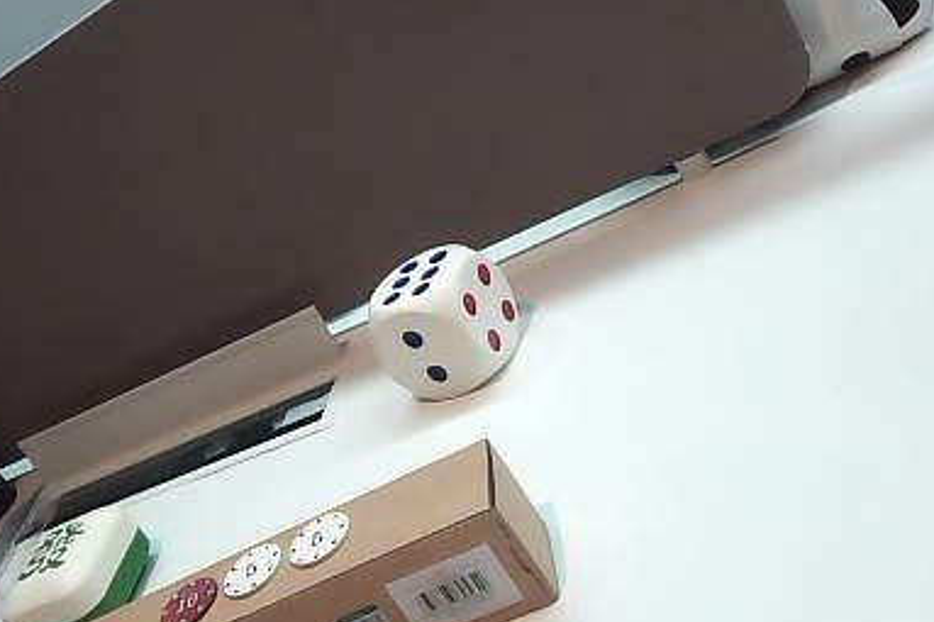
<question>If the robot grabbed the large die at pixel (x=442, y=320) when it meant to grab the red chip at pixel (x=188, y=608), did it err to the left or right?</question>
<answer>Right.</answer>
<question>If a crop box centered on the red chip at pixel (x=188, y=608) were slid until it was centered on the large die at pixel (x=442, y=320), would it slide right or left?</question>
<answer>Right.</answer>
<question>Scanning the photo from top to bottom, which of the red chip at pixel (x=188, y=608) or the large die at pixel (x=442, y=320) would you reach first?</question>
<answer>The large die.</answer>
